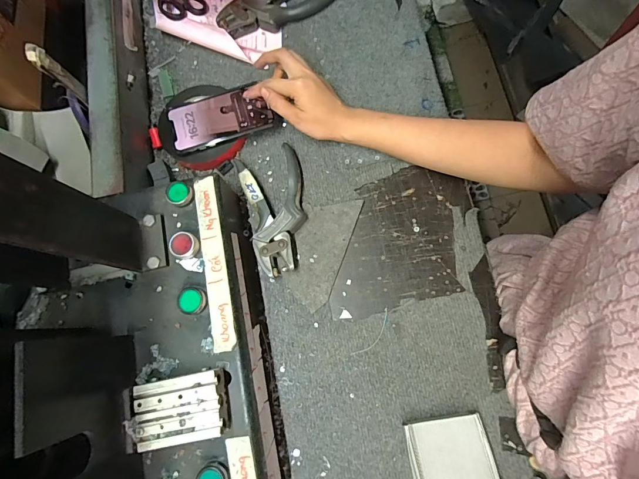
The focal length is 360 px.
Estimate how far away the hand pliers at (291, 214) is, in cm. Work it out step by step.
Edge pixels: (242, 163), (270, 279)
True size parallel to the image plane ≈ 15.5 cm
Size in the image = √((270 − 242)² + (279 − 163)²) = 119 px
Depth = focal length × true size ÷ size in the image = 360 × 15.5 ÷ 119 = 46.9 cm
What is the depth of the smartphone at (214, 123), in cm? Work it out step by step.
Edge pixels: (174, 144), (274, 112)
True size parallel to the image plane ≈ 14.1 cm
Size in the image = √((274 − 174)² + (144 − 112)²) = 105 px
Depth = focal length × true size ÷ size in the image = 360 × 14.1 ÷ 105 = 48.3 cm
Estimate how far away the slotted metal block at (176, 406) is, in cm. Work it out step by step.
Edge pixels: (124, 423), (228, 402)
True size parallel to the image plane ≈ 10.2 cm
Size in the image = √((228 − 124)² + (423 − 402)²) = 106 px
Depth = focal length × true size ÷ size in the image = 360 × 10.2 ÷ 106 = 34.6 cm
